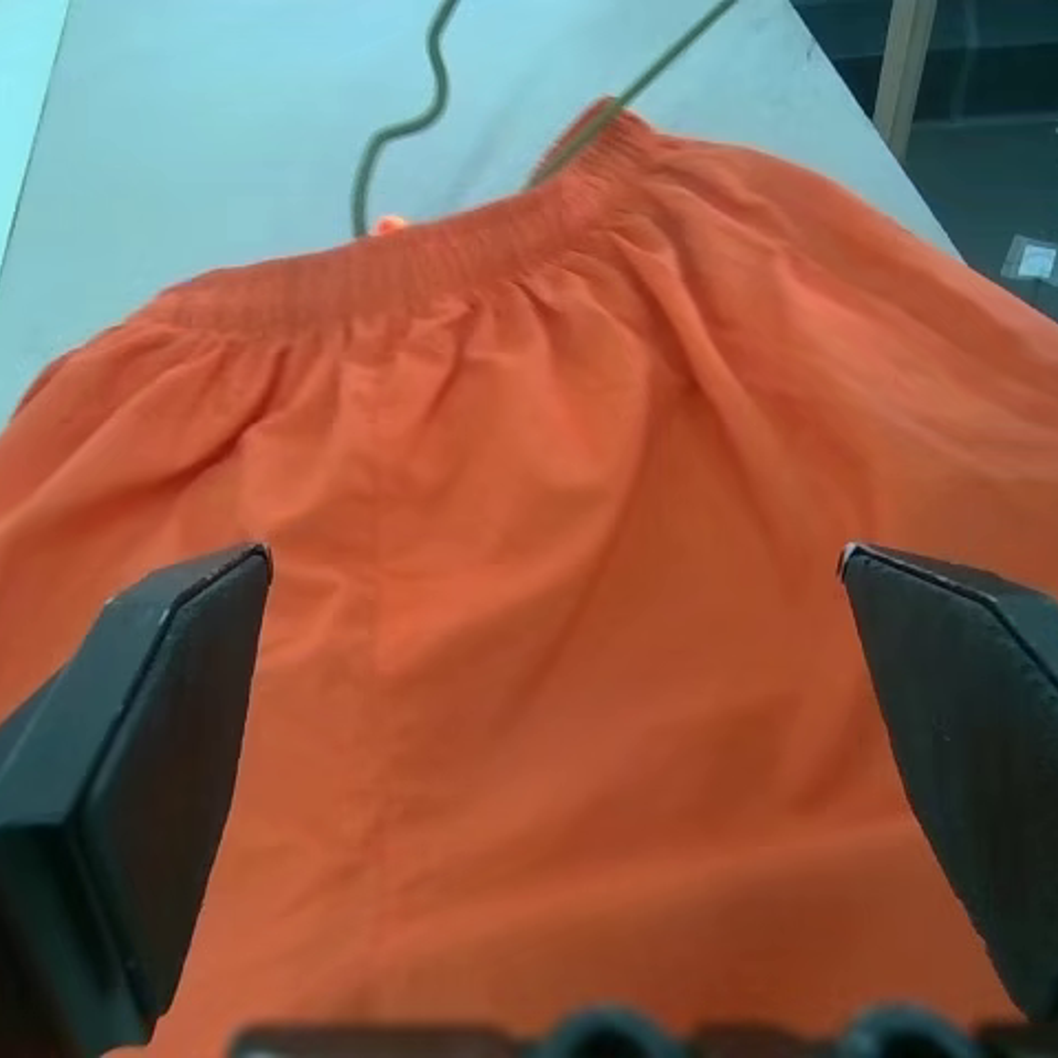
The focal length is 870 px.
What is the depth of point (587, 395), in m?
0.264
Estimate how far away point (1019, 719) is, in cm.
7.3
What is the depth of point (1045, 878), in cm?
6.9
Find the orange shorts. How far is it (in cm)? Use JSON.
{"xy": [558, 441], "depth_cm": 25.5}
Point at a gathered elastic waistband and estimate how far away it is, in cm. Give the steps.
Position in the image: (378, 274)
Edges: (217, 328), (649, 161)
Size in pixels = sqrt((649 - 217)^2 + (328 - 161)^2) = 463 px
Real size: about 16.7 cm
Distance from the camera = focal length * real size / size in pixels = 870 * 16.7 / 463 = 31.4 cm
